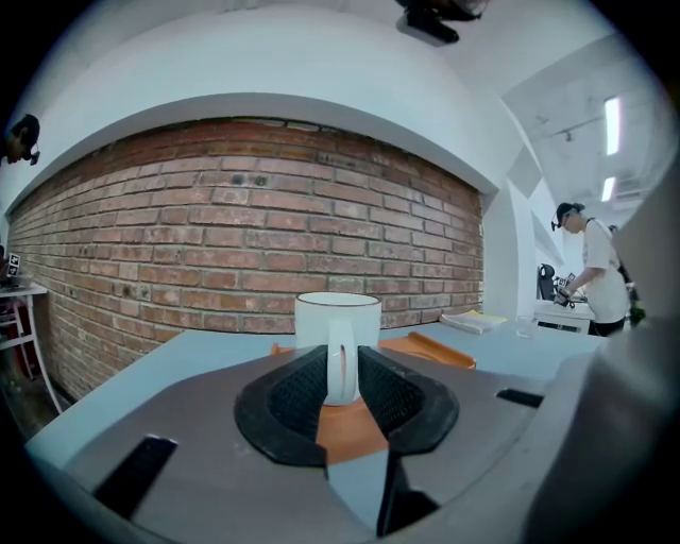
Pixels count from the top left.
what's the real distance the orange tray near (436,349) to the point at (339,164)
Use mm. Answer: 558
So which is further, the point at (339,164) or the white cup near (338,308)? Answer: point at (339,164)
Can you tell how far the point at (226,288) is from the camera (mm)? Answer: 376
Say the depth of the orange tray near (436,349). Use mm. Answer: 205
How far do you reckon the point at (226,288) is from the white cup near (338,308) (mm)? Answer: 407
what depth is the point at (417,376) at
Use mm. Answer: 62
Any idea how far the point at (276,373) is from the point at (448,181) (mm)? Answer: 912
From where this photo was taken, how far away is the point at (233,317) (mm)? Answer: 378
